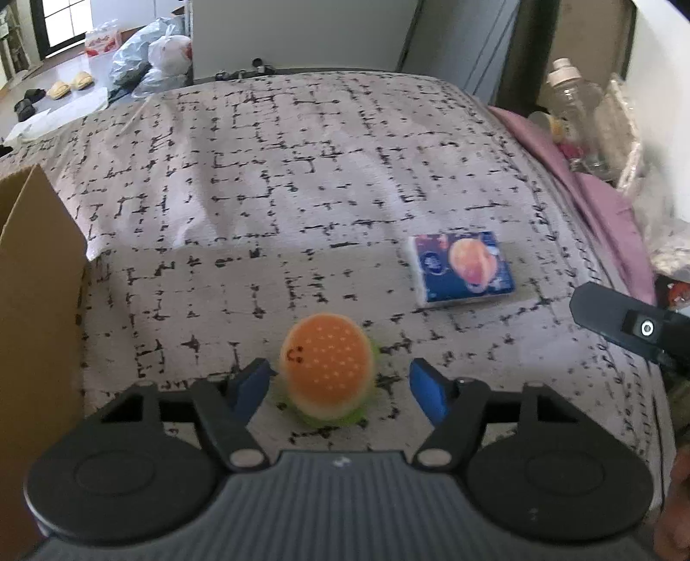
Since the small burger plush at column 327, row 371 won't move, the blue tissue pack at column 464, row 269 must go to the left in the image to meet it.
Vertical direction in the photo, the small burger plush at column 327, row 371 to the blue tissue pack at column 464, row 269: up.
